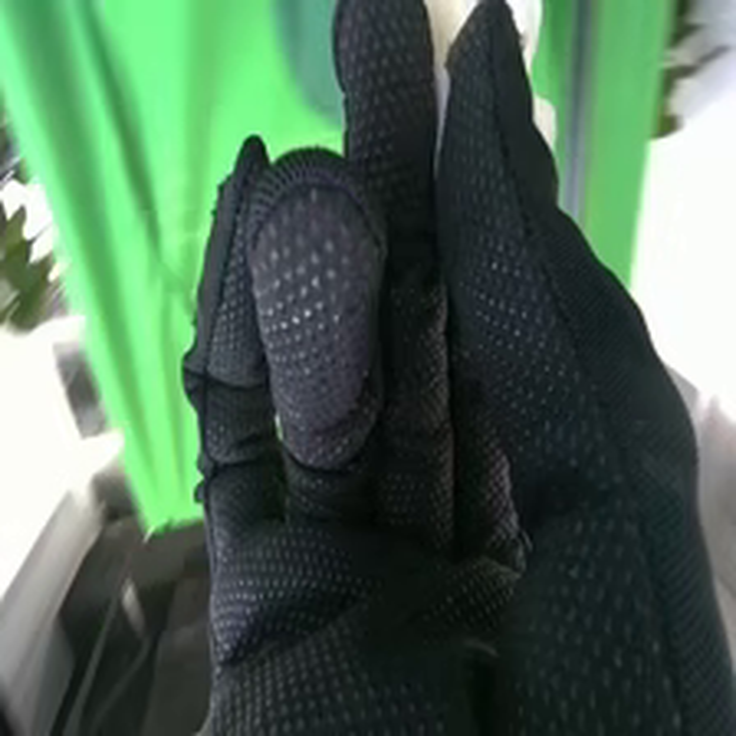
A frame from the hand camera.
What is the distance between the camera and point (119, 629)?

About 1791 mm.

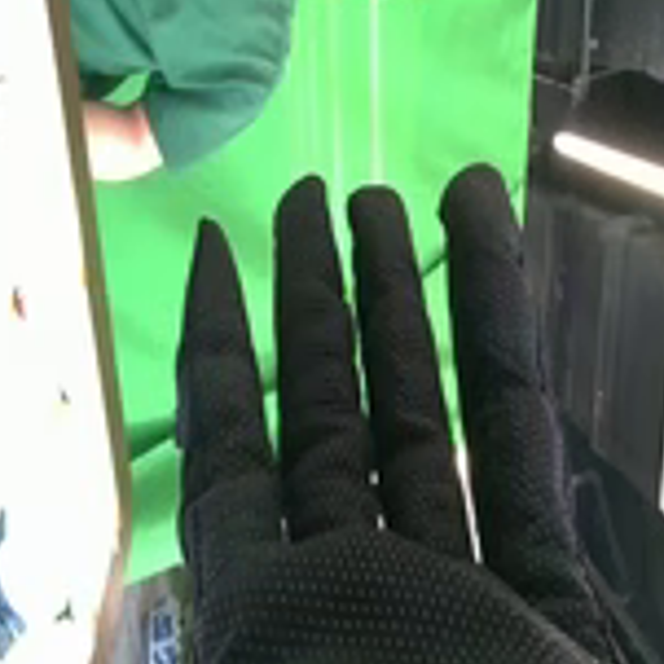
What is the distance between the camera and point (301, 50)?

About 1208 mm.

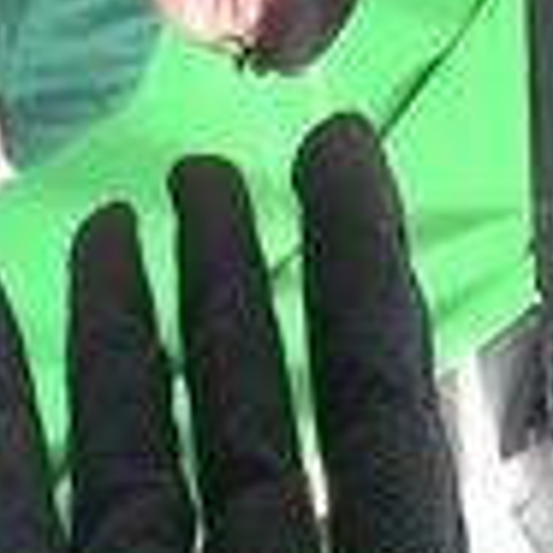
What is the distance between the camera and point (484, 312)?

About 1383 mm.

